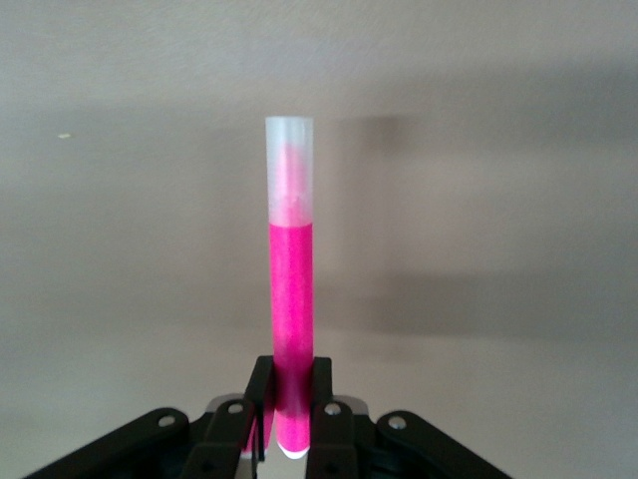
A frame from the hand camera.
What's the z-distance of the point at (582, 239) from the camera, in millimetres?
170
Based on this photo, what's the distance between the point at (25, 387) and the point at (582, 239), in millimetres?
377
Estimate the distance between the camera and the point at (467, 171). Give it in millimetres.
167
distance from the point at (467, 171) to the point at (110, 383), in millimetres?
269
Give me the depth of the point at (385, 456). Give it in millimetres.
106
